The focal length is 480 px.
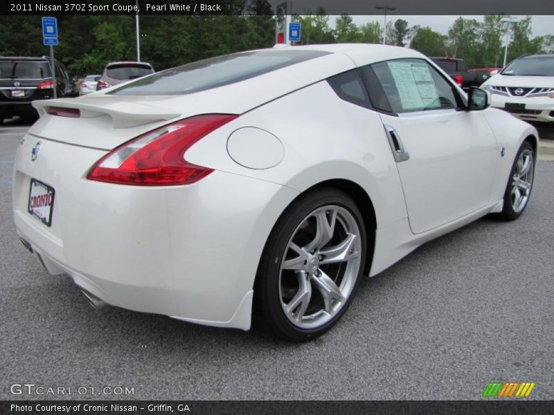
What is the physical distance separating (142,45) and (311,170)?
160 ft

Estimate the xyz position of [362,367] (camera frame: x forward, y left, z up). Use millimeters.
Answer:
(2133, -377, -707)

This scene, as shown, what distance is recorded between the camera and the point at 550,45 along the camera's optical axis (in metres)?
74.5

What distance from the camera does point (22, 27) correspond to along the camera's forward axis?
49062mm

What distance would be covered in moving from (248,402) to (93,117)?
1383 mm

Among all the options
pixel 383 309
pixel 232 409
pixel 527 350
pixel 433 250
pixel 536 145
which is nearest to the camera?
pixel 232 409

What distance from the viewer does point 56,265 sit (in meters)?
2.15

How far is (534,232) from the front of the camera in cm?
402

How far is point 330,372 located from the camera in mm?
2098

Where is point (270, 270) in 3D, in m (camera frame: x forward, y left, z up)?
(2.03, 0.03, -0.26)

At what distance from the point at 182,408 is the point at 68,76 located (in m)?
14.2

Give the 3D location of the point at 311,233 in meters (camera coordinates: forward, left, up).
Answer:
(2.32, -0.17, -0.12)

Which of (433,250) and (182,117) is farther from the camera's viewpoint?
(433,250)

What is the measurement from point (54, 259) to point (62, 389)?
540 millimetres

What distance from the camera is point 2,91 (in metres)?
11.1

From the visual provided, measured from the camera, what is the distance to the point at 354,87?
2.52 metres

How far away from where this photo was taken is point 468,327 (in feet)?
8.12

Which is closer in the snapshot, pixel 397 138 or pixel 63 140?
pixel 63 140

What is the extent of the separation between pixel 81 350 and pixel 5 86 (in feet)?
35.4

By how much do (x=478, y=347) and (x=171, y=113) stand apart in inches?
69.5

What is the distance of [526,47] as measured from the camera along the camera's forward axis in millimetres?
72312

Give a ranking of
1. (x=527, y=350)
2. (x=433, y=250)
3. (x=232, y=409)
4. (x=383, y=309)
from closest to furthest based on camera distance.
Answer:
(x=232, y=409) → (x=527, y=350) → (x=383, y=309) → (x=433, y=250)

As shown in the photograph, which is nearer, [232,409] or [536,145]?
[232,409]
